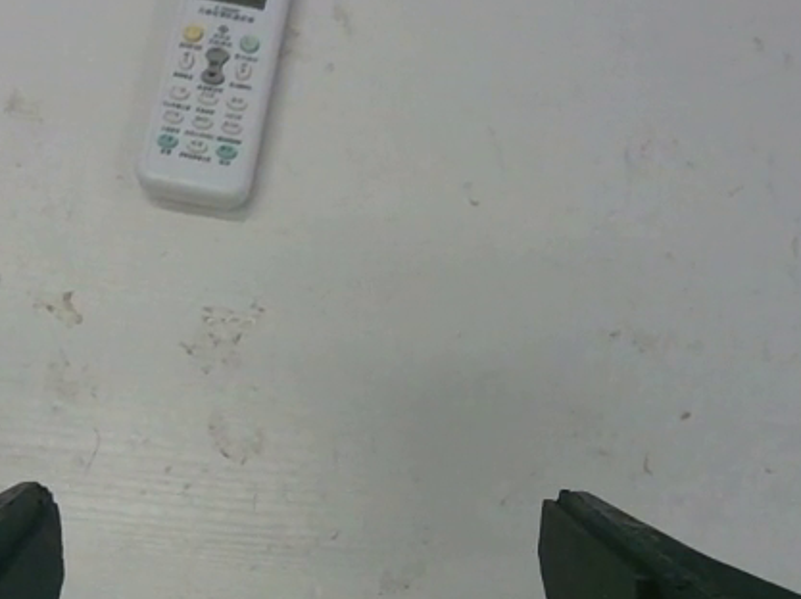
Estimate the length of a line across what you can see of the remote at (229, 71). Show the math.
Real span: about 4.8 cm
Edge pixels: (165, 58), (274, 81)
Span in pixels = sqrt((274 - 165)^2 + (81 - 58)^2) = 111 px
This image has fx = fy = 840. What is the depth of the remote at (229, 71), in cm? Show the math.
Distance from the camera = focal length * real span / span in pixels = 840 * 4.8 / 111 = 36.3 cm
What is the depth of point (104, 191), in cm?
36.6
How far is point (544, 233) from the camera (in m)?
0.38
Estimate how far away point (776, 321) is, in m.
0.38
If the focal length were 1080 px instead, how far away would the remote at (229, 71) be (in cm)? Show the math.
Distance from the camera = focal length * real span / span in pixels = 1080 * 4.8 / 111 = 46.7 cm
